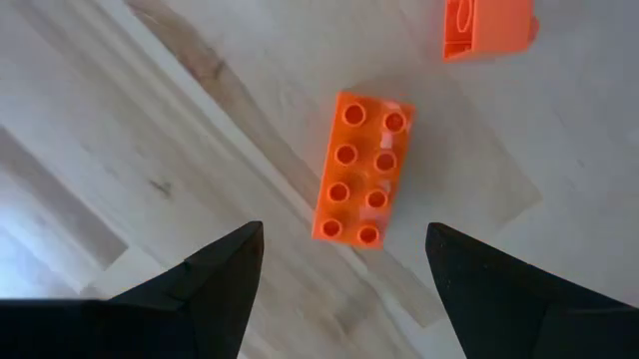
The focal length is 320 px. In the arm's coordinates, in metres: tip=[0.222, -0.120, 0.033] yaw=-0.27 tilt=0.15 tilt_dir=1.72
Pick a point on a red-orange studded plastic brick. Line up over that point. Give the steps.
Red-orange studded plastic brick: pixel (361, 171)
Going straight down, the gripper lands at: (350, 215)
Gap right in the picture ≈ 0.004 m
Gap up in the picture ≈ 0.019 m
Picture right, in the arm's axes = (cos(yaw), sin(yaw)) = (cos(-0.27), sin(-0.27)) = (0.964, -0.267)
Picture up, in the arm's axes = (-sin(yaw), cos(yaw)) = (0.267, 0.964)
Move = gap right × picture right + gap up × picture up = 0.004 × (0.964, -0.267) + 0.019 × (0.267, 0.964) = (0.009, 0.017) m
Goal = tip + move = (0.222, -0.120) + (0.009, 0.017) = (0.231, -0.103) m
Distance to move = √(0.009² + 0.017²) = 0.019 m
Lined up before moving (within 0.02 m)? 0.019 < 0.02, so yes
